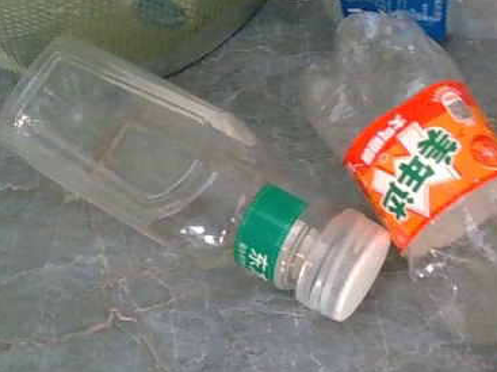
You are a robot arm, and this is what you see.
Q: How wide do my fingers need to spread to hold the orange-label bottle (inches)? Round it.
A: 2 in, roughly.
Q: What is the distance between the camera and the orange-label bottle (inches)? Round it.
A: Depth: 7 in.
